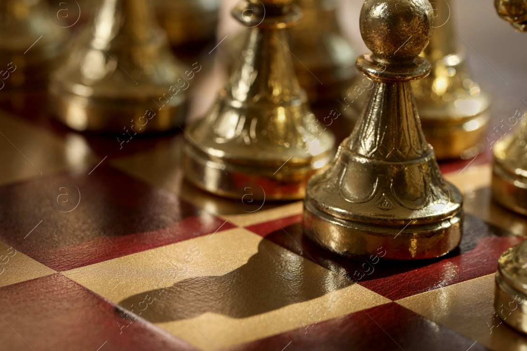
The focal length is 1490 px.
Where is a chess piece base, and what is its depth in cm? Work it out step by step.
Pixel: (382, 236)
Edges: (303, 231), (459, 241)
Apparent size = sqrt((459 - 303)^2 + (241 - 231)^2) = 156 px
Actual size ≈ 2.7 cm
Depth = focal length * actual size / apparent size = 1490 * 2.7 / 156 = 25.8 cm
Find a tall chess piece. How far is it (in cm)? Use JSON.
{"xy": [387, 150], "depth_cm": 25.6}
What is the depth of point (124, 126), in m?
0.310
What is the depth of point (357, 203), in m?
0.255
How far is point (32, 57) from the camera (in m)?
0.338
